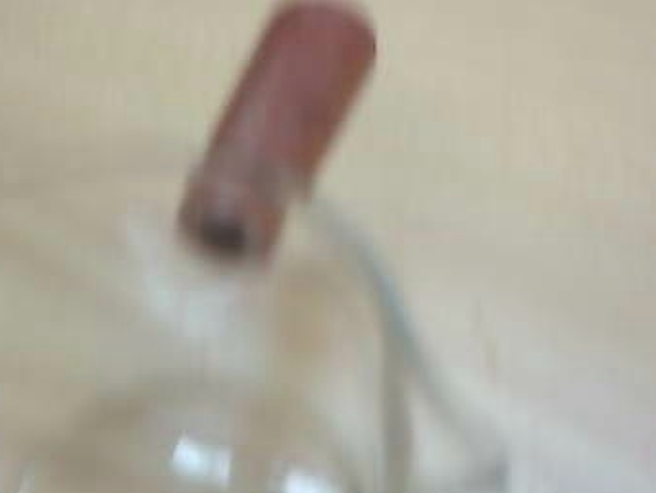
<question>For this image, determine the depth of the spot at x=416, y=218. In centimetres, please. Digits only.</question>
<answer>16.3</answer>
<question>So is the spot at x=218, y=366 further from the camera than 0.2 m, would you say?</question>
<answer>No.</answer>
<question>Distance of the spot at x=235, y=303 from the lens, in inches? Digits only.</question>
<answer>6.0</answer>
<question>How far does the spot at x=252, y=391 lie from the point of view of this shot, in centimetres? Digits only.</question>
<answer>14.0</answer>
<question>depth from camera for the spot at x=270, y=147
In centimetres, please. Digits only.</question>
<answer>11.7</answer>
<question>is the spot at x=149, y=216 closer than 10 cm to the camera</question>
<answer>No.</answer>
